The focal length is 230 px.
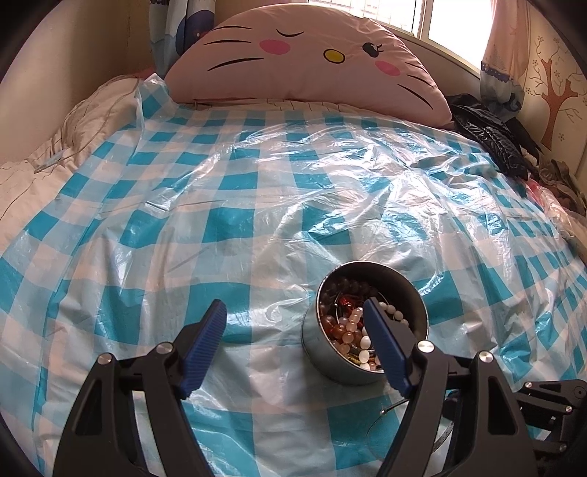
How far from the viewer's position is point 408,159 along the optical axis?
47.9 cm

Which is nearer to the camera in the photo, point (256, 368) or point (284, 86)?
point (256, 368)

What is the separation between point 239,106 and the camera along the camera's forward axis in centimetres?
61.0

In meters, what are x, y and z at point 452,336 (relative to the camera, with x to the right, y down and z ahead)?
(0.165, 0.094, 0.179)

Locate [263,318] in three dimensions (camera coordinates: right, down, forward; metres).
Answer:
(-0.025, 0.058, 0.174)

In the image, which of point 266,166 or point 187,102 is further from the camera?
point 187,102

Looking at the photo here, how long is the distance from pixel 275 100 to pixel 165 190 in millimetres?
557

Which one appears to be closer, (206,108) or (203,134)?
(203,134)

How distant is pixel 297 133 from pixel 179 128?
0.312 m

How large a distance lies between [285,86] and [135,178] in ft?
1.850

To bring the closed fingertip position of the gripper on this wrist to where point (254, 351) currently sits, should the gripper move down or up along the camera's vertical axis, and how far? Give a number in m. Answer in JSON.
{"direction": "down", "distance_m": 0.045}

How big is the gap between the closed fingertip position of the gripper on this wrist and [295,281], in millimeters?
78

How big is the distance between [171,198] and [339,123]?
0.491 metres

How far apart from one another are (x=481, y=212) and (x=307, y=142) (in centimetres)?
39.2

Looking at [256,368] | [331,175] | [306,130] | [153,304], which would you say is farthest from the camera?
[306,130]

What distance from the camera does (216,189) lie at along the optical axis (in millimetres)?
300

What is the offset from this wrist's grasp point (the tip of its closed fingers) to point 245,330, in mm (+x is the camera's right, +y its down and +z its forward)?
(-38, 30, 32)

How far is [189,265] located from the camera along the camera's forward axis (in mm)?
198

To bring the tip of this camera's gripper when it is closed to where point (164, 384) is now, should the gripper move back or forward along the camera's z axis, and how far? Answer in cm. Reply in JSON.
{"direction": "back", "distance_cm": 7.7}

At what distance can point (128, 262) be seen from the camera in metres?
0.194

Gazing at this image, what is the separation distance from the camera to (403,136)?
556mm

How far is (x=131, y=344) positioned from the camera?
0.151 meters

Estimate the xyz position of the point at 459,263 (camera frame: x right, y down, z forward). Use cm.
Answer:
(20.0, 2.1, 22.1)

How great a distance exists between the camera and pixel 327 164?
0.388 m

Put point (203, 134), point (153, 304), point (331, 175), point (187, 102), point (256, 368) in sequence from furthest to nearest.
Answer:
point (187, 102) > point (203, 134) > point (331, 175) > point (153, 304) > point (256, 368)

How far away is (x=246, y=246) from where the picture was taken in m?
0.216

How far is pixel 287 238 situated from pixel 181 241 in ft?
0.373
